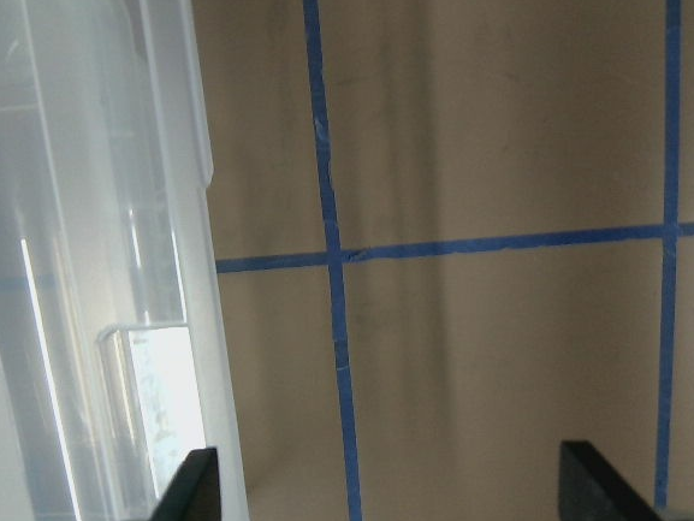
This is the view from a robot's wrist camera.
What distance separates the spot at x=599, y=286 from the camera? Measure in inches. Approx. 15.9 inches.
How far off is the spot at x=581, y=344 from whoever took this picture? Measure in inches. Approx. 16.3 inches.
Is the spot at x=377, y=254 less than 8 inches from the camera? (Y/N) N.
If you measured straight from the spot at x=628, y=129 to the spot at x=544, y=167 with a ruler, what would you get? Measure in inches. Approx. 2.4 inches.
